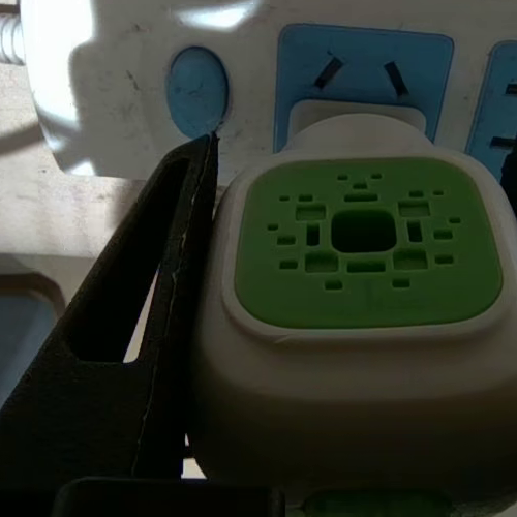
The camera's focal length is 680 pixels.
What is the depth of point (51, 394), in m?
0.07
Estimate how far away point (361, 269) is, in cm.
8.7
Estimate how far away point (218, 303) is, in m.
0.09
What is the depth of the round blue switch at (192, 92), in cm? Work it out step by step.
True size ≈ 1.3 cm
Edge pixels: (166, 92), (227, 92)
Size in pixels = 227 − 166 = 61 px
Depth = focal length × true size ÷ size in pixels = 680 × 1.3 ÷ 61 = 14.5 cm
